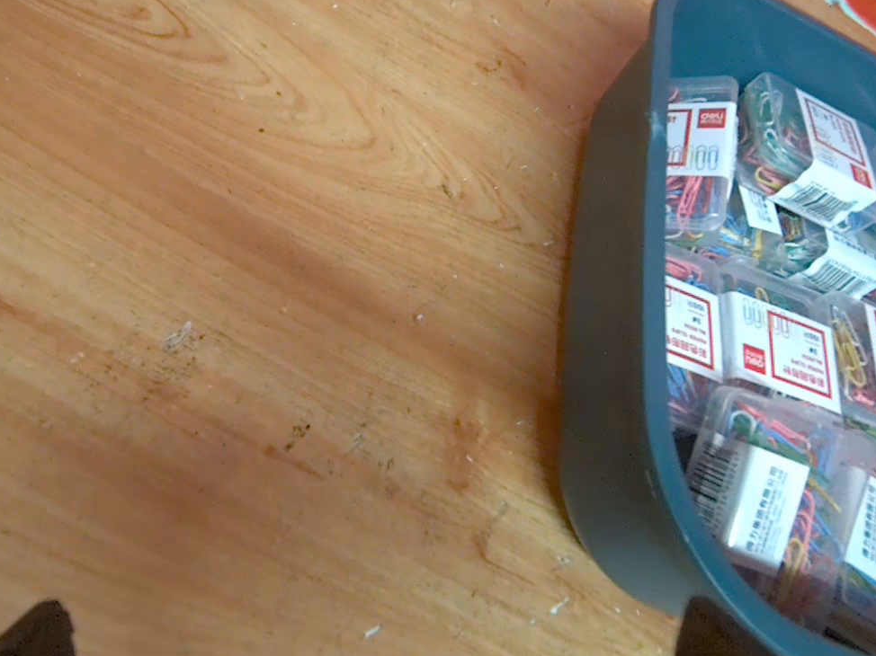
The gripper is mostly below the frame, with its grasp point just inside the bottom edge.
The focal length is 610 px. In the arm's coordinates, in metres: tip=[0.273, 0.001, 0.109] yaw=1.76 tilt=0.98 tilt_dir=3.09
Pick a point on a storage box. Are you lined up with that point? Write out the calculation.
Storage box: pixel (612, 344)
Going straight down, the gripper lands at: (265, 626)
Gap right in the image ≈ 0.096 m
Gap up in the image ≈ 0.074 m
Image right, in the arm's axes = (cos(yaw), sin(yaw)) = (cos(1.76), sin(1.76)) = (-0.188, 0.982)
Image up, in the arm's axes = (-sin(yaw), cos(yaw)) = (-0.982, -0.188)
Move = gap right × image right + gap up × image up = 0.096 × (-0.188, 0.982) + 0.074 × (-0.982, -0.188) = (-0.091, 0.080) m
New position = tip + move = (0.273, 0.001) + (-0.091, 0.080) = (0.182, 0.081) m
Length of the move = √((-0.091)² + 0.080²) = 0.121 m
Lined up (within 0.02 m)? 0.121 ≥ 0.02, so no
